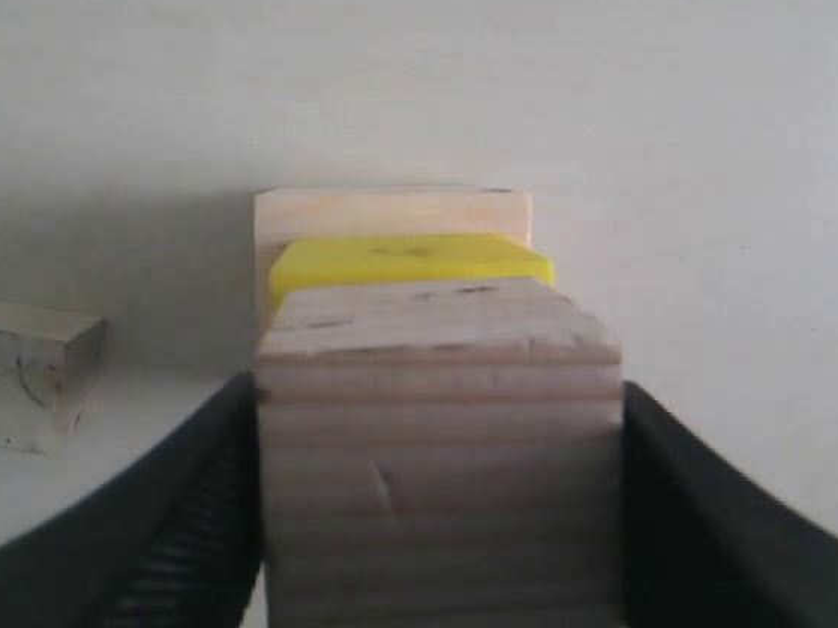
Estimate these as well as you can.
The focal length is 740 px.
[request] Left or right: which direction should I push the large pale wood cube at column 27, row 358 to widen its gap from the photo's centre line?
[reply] left
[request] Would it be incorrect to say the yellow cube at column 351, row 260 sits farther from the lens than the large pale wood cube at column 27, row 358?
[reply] yes
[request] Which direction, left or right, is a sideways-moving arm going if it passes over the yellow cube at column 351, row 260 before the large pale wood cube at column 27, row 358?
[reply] left
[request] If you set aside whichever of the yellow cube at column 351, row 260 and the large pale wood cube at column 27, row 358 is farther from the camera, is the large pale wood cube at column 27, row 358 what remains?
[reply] no
